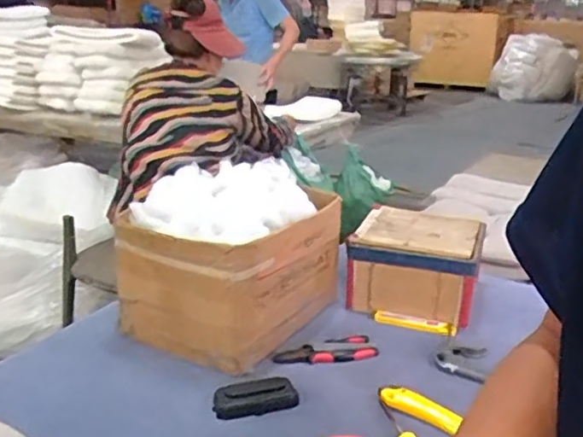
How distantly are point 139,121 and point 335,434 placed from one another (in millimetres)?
1488

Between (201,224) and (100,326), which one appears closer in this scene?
(201,224)

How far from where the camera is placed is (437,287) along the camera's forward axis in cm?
103.6

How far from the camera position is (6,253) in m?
2.323

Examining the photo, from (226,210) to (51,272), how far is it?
1617mm

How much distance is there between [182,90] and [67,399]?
1320 mm

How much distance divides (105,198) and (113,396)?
1.902 m

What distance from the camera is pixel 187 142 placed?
2.048 m

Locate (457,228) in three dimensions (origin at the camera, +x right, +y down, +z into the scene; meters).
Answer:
(0.299, 0.018, 1.133)

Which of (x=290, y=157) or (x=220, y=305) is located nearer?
(x=220, y=305)

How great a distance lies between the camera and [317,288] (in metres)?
1.033

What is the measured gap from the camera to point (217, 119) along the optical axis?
2.046 meters

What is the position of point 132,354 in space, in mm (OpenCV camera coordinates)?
(-240, 206, 966)

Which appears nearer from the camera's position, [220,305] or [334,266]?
[220,305]

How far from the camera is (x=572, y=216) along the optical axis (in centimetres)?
33.3

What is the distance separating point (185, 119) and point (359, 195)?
3.724ft

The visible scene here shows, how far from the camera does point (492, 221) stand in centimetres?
217.8

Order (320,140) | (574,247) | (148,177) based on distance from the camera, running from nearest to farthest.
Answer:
1. (574,247)
2. (148,177)
3. (320,140)

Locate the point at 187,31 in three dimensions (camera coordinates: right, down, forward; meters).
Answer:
(-0.318, -0.573, 1.947)

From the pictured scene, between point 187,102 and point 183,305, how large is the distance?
122.5 cm

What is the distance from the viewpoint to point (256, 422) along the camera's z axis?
0.806 metres

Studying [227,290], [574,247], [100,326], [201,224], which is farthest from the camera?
[100,326]

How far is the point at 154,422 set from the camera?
31.24 inches
